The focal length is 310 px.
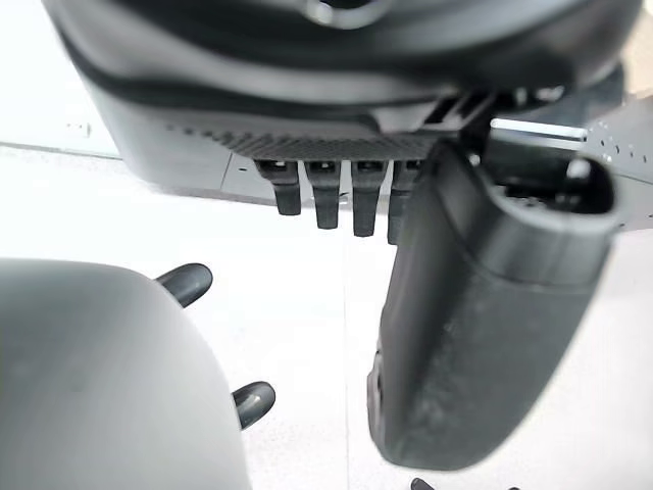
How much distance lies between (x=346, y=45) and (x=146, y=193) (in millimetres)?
590

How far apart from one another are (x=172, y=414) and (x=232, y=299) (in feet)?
1.541

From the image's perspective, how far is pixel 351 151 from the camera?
2.69 inches

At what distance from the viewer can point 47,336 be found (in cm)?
8.9

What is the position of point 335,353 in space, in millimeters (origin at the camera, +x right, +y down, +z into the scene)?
(-16, 201, 640)

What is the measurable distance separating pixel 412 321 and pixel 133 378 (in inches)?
3.94

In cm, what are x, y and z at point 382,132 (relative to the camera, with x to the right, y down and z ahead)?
(0.8, -2.4, 6.0)

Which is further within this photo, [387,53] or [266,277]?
[266,277]

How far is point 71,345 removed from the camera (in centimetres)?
9.3

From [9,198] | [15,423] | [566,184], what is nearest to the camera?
[566,184]

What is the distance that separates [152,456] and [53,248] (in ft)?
1.778

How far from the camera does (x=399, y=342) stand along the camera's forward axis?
0.066m

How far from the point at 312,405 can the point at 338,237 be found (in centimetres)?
34.3

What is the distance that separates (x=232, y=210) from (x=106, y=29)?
56.5 centimetres

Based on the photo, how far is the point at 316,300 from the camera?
0.632 m

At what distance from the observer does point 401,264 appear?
65mm

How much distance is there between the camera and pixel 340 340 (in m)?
0.646

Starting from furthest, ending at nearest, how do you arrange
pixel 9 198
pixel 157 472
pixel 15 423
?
pixel 9 198
pixel 157 472
pixel 15 423

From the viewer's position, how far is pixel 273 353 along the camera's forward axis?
1.939 ft

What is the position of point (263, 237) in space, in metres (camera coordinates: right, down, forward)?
(-0.154, -0.037, 0.601)

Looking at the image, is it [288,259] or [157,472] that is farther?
[288,259]

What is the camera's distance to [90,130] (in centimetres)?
48.0

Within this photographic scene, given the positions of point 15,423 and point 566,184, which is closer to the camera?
point 566,184
